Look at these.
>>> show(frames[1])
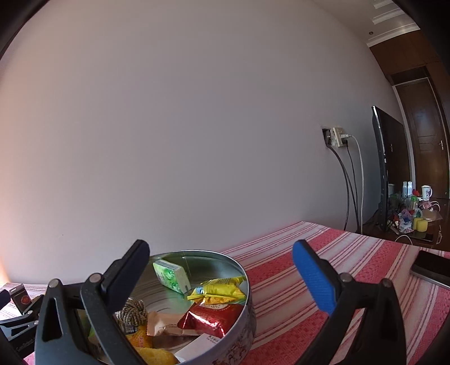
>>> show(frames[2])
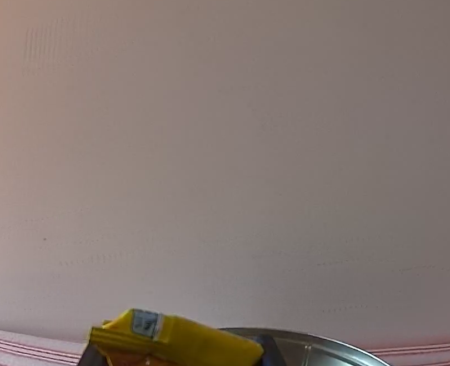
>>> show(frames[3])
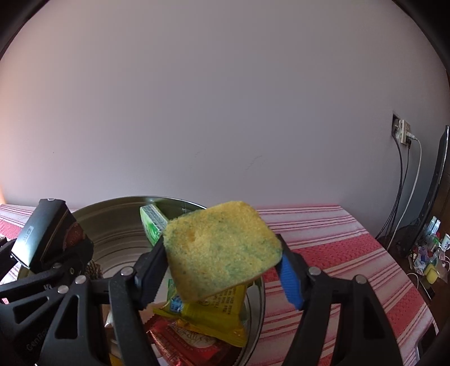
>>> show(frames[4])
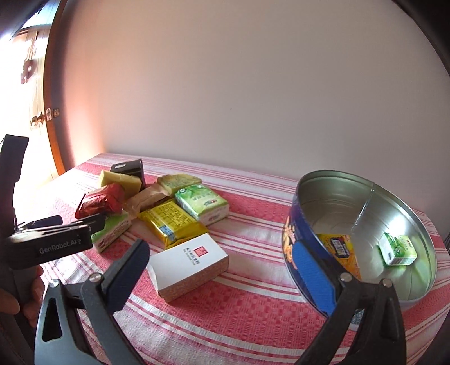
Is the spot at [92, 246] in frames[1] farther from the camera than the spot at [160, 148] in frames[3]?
Yes.

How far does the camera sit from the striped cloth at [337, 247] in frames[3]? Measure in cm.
24 cm.

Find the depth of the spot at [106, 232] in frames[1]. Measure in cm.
34 cm.

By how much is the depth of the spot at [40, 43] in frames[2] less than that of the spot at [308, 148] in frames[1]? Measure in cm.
16 cm.

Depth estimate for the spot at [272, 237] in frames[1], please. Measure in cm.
45 cm.

